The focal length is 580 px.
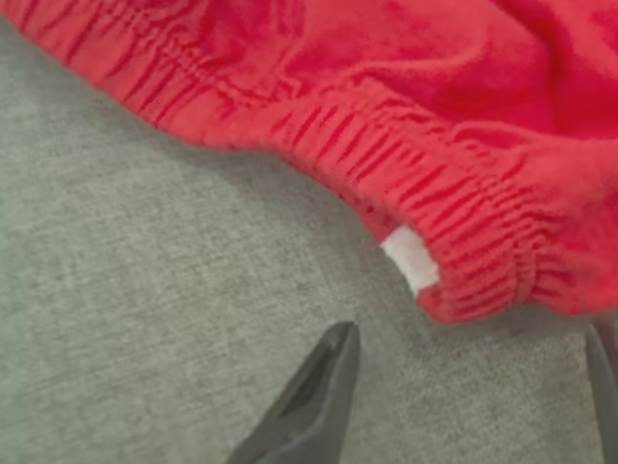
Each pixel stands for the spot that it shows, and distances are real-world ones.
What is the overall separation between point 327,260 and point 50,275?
0.156 feet

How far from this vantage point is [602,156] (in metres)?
0.09

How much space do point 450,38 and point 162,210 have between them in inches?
2.50

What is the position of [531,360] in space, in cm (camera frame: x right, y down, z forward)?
(4.0, 2.3, 9.7)

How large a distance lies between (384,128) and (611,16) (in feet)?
0.19

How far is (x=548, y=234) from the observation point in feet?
0.29

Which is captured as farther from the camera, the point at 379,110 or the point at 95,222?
the point at 95,222

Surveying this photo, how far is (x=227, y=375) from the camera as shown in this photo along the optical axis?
3.96 inches

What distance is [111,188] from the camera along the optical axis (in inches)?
4.90

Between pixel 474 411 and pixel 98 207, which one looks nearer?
pixel 474 411

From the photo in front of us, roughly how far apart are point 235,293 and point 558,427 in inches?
2.46

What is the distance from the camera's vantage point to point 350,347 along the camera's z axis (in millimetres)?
94

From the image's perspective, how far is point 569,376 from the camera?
0.10 metres

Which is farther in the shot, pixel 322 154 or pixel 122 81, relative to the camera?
pixel 122 81

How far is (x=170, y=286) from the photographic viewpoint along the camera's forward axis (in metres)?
0.11

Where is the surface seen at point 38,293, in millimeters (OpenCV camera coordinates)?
(-46, 11, 112)

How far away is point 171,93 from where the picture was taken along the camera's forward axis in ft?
0.40

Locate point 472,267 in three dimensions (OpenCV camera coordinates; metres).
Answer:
(0.025, 0.005, 0.087)

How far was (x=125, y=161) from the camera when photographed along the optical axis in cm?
12.8

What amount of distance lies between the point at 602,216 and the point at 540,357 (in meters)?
0.03

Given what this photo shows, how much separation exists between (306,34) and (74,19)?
4.3cm
